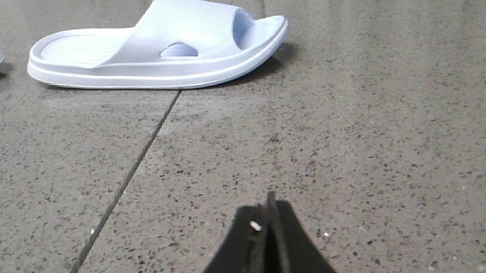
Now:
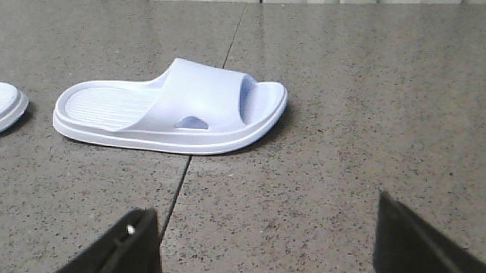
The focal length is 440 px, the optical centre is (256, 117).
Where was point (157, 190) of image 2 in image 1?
[139, 119]
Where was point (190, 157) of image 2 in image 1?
[179, 91]
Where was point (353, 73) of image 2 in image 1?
[363, 17]
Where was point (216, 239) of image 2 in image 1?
[206, 155]
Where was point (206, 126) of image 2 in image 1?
[195, 53]
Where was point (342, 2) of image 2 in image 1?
out of view
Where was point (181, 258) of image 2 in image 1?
[163, 174]
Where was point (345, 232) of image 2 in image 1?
[364, 138]
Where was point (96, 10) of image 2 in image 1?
out of view
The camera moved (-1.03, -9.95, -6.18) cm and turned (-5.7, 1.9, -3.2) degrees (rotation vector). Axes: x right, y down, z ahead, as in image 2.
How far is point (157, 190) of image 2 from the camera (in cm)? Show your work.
Match in image 1: (139, 119)
Lens distortion: small
With the camera's turn undone = (139, 119) rotated by (5.7, -1.9, 3.2) degrees = (124, 68)
Disparity in y = 68 − 190 = -122 px
Pixels from centre = 68 − 117 = -49 px
Depth = (focal length × move down − pixels from centre × move ahead) ÷ disparity = (440 × (-9.95) − (-49) × (-6.18)) ÷ (-122) = (-4378 − 302.82) ÷ (-122) = -4680.82 ÷ (-122) = 38.4 cm
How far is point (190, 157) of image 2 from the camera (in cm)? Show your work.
Match in image 1: (179, 91)
Lens distortion: small
With the camera's turn undone = (179, 91) rotated by (5.7, -1.9, 3.2) degrees = (166, 42)
Disparity in y = 42 − 157 = -115 px
Pixels from centre = 42 − 117 = -75 px
Depth = (focal length × move down − pixels from centre × move ahead) ÷ disparity = (440 × (-9.95) − (-75) × (-6.18)) ÷ (-115) = (-4378 − 463.5) ÷ (-115) = -4841.5 ÷ (-115) = 42.1 cm
